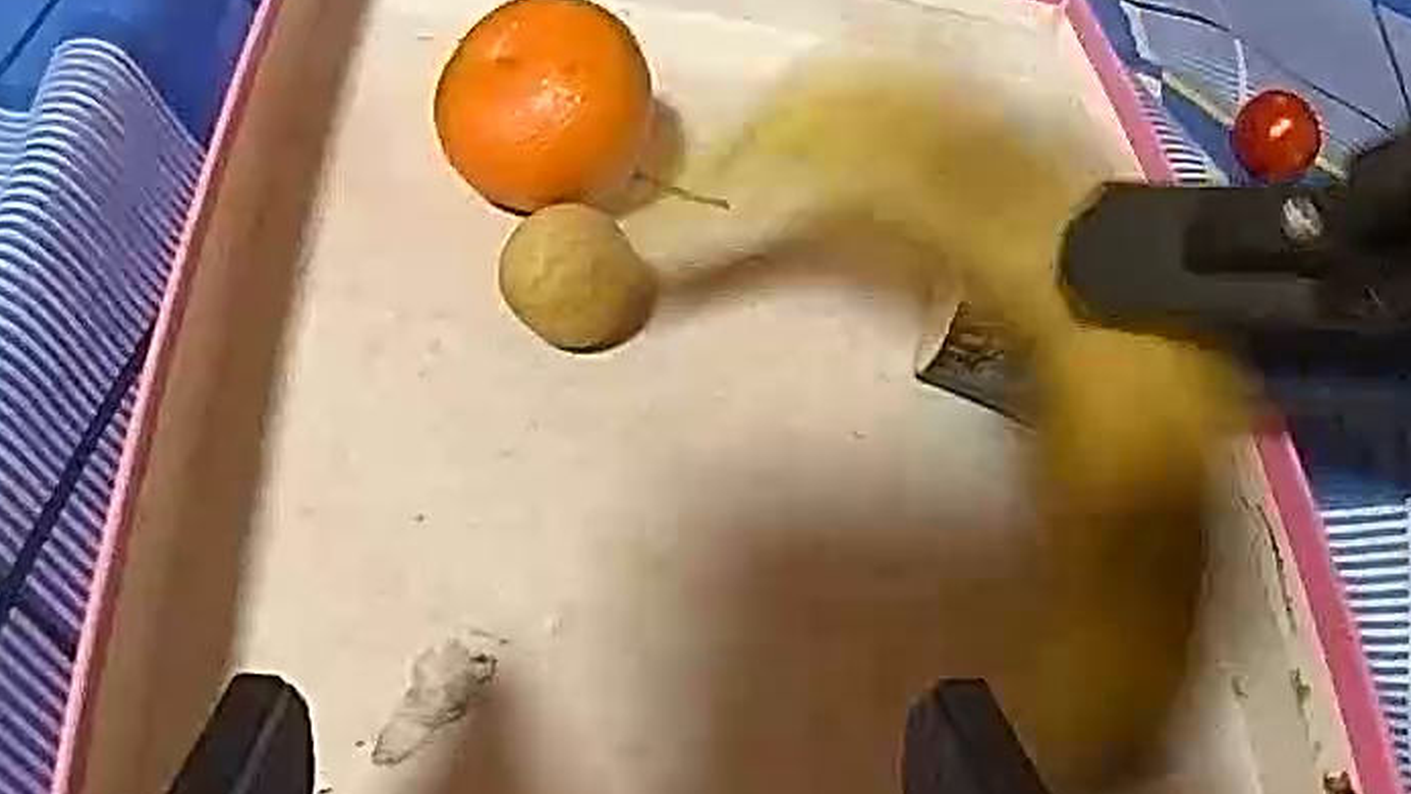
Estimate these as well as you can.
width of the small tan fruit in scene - 23 millimeters
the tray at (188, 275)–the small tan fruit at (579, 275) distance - 66 millimeters
